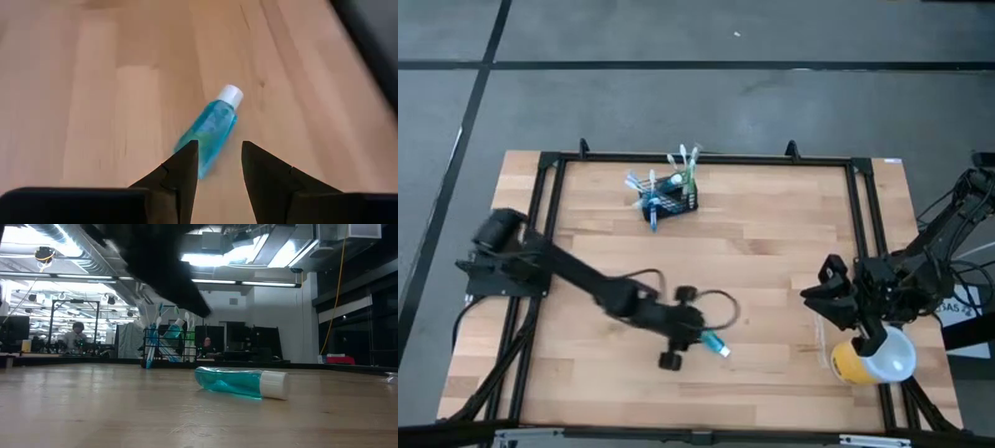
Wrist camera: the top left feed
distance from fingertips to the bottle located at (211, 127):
0.076 m.
